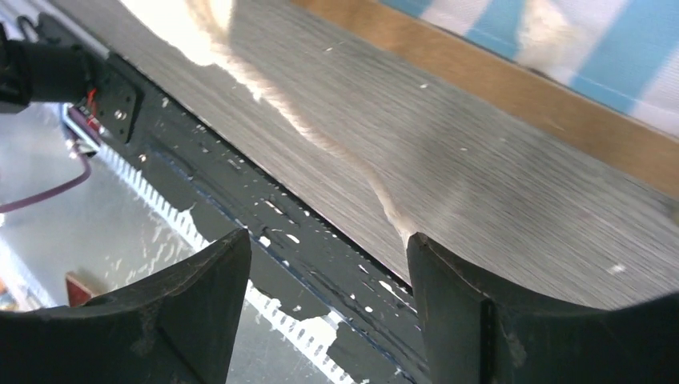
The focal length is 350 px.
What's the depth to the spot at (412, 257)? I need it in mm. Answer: The depth is 140 millimeters.
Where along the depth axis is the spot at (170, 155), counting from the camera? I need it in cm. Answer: The spot at (170, 155) sits about 36.4 centimeters away.
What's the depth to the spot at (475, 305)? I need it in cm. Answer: About 7.9 centimeters from the camera.
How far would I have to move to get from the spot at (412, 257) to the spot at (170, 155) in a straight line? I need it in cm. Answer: ~31.2 centimeters
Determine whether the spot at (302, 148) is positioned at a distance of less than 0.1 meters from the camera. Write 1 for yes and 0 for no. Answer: 0
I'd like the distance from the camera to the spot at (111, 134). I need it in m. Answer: 0.400 meters from the camera.
